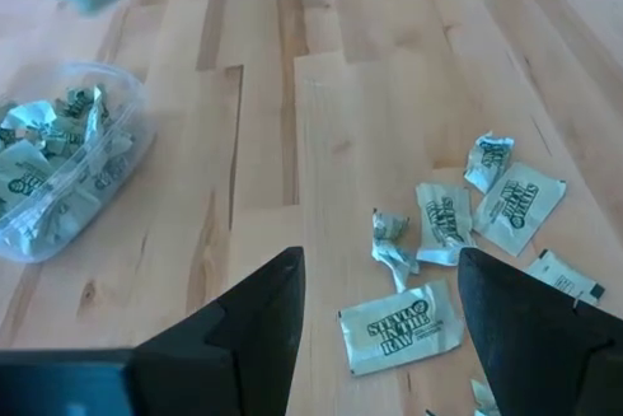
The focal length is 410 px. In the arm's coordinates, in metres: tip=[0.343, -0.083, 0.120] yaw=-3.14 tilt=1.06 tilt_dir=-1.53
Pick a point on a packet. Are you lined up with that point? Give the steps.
Packet: pixel (402, 328)
Going straight down, the gripper lands at: (382, 388)
Error right in the picture ≈ 0.012 m
Error up in the picture ≈ 0.026 m
Picture right, in the arm's axes = (cos(yaw), sin(yaw)) = (cos(-3.14), sin(-3.14)) = (-1.000, -0.002)
Picture up, in the arm's axes = (-sin(yaw), cos(yaw)) = (0.002, -1.000)
Move = error right × picture right + error up × picture up = 0.012 × (-1.000, -0.002) + 0.026 × (0.002, -1.000) = (-0.012, -0.026) m
New position = tip + move = (0.343, -0.083) + (-0.012, -0.026) = (0.331, -0.109) m
Length of the move = √((-0.012)² + (-0.026)²) = 0.029 m
Lined up (within 0.02 m)? 0.029 ≥ 0.02, so no
